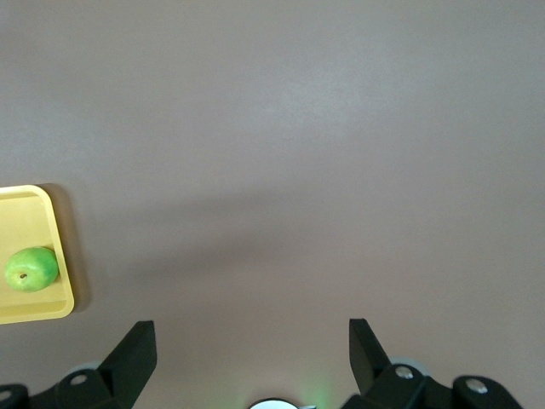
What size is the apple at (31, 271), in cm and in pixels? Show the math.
Real size ≈ 8.1 cm
Opposite edges: (25, 248), (37, 291)
Size in pixels = √((37 - 25)² + (291 - 248)²) = 45 px
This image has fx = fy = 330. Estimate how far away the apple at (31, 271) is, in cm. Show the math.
Distance = focal length · real size / size in pixels = 330 · 8.1 / 45 = 59.4 cm
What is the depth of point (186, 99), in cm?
58.9
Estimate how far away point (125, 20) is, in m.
0.564
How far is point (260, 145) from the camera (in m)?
0.604
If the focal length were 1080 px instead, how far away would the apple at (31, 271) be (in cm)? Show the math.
Distance = focal length · real size / size in pixels = 1080 · 8.1 / 45 = 194.4 cm
